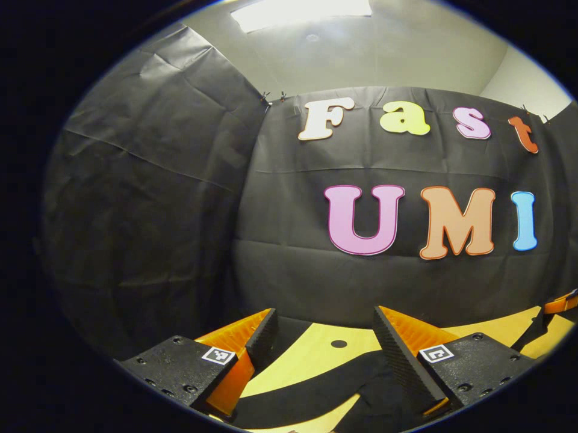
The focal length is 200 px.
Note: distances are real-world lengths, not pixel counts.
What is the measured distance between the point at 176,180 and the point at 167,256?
272 mm

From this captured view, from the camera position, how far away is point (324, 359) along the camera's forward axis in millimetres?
376

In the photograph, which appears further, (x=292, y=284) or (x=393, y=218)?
(x=292, y=284)

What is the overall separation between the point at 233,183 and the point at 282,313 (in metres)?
0.69

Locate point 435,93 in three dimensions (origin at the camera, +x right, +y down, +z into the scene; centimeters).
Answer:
(68.7, -73.1, 54.2)

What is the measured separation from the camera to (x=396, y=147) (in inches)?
25.03

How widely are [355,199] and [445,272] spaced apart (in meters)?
0.48

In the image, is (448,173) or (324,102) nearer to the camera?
(448,173)

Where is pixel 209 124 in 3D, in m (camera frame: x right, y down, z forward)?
(-0.337, -0.410, 0.639)

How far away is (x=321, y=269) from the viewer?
0.70m

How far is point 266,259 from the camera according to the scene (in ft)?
2.67

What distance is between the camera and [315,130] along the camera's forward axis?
844mm

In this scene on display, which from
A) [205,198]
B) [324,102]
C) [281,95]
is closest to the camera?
[205,198]

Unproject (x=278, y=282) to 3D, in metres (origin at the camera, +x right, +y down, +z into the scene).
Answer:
(-0.053, 0.316, 0.769)

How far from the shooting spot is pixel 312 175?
2.639 ft

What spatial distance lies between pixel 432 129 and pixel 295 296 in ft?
3.28

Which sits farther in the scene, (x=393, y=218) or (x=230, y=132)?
(x=230, y=132)

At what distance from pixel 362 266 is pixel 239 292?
594 millimetres

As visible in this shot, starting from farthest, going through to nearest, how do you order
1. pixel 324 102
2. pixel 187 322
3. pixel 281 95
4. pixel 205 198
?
pixel 281 95, pixel 324 102, pixel 205 198, pixel 187 322

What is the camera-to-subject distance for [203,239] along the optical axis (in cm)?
67.3

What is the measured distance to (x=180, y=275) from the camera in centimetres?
54.0

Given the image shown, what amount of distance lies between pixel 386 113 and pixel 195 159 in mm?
835

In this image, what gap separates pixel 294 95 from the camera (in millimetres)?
988
